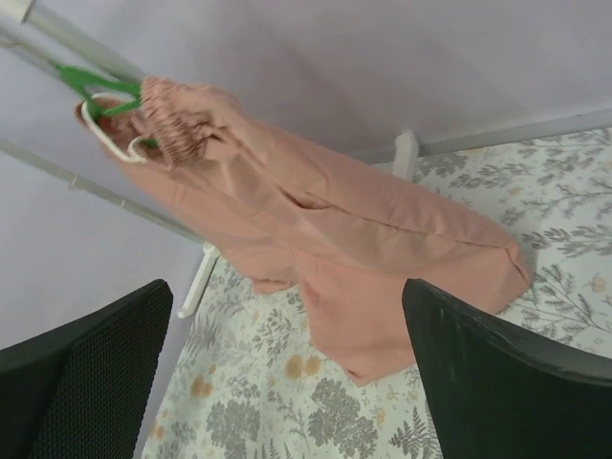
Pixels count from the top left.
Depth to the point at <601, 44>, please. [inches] 16.5 in
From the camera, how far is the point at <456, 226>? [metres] 0.400 m
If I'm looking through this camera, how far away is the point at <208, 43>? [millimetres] 605 mm
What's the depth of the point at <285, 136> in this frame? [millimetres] 314 mm
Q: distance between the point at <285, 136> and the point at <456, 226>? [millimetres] 193 mm
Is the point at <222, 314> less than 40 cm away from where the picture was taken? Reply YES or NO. NO
